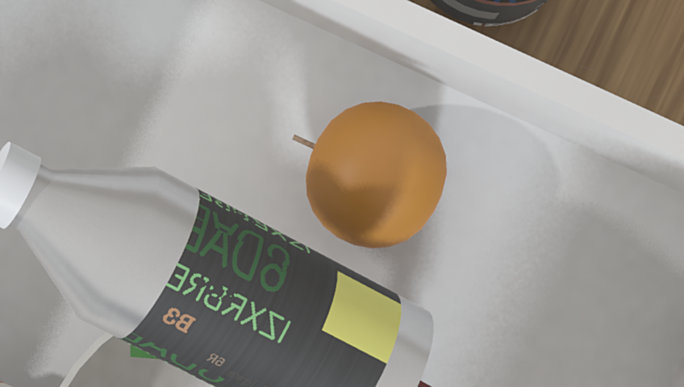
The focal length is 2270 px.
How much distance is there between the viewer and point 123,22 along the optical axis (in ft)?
3.336

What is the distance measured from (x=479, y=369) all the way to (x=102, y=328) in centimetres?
22.1

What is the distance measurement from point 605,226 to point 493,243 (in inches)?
2.00

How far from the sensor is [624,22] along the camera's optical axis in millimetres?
1020

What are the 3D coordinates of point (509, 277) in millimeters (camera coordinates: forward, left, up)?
(1016, -75, -38)

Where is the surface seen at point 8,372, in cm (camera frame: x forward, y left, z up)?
(101.6, 14.9, -8.0)

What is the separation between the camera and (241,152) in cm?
101.6

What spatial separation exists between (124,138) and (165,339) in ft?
0.614

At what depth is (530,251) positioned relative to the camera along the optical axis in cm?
101.6

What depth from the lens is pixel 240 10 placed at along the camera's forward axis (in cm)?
101.7

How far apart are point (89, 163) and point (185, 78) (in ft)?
0.188

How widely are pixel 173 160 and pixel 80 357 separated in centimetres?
9.8

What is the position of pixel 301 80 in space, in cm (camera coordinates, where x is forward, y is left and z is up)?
(101.7, 1.8, 5.1)

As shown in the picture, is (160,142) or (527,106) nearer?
(527,106)

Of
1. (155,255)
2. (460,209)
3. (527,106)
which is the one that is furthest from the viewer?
(460,209)

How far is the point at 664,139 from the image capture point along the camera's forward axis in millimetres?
849

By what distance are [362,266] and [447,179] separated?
5.4 centimetres

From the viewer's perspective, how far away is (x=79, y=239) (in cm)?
83.8

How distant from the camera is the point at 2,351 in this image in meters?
1.016

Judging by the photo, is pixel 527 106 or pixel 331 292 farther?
pixel 527 106

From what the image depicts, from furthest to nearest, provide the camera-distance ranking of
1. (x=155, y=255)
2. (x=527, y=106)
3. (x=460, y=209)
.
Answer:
(x=460, y=209), (x=527, y=106), (x=155, y=255)

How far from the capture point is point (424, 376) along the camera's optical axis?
1016mm

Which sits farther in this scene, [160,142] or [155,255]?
[160,142]
